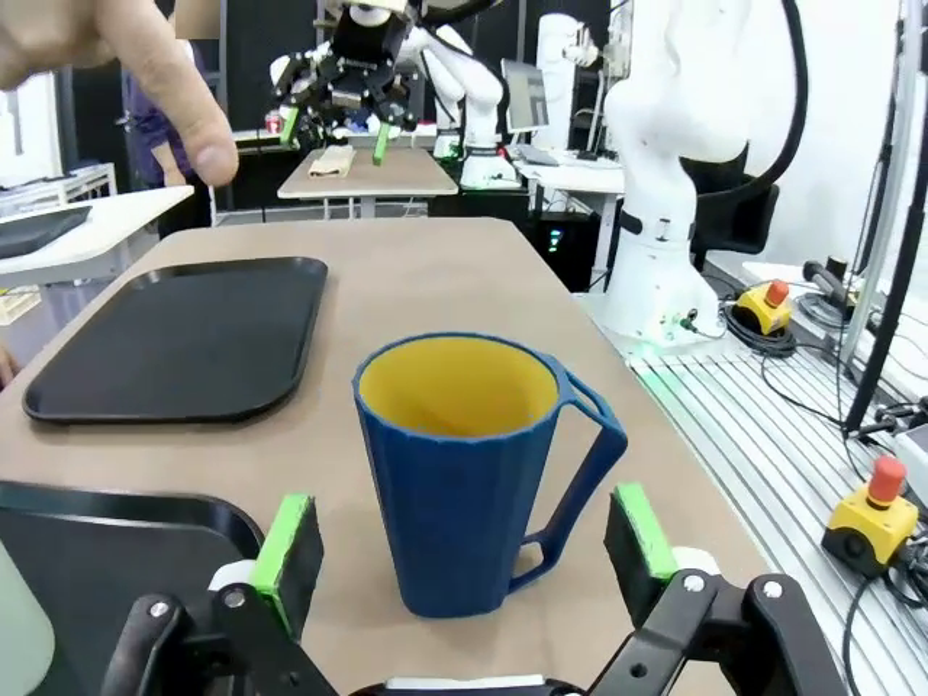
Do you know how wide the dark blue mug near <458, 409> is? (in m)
0.101 metres
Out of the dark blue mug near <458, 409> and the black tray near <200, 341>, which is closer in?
the dark blue mug
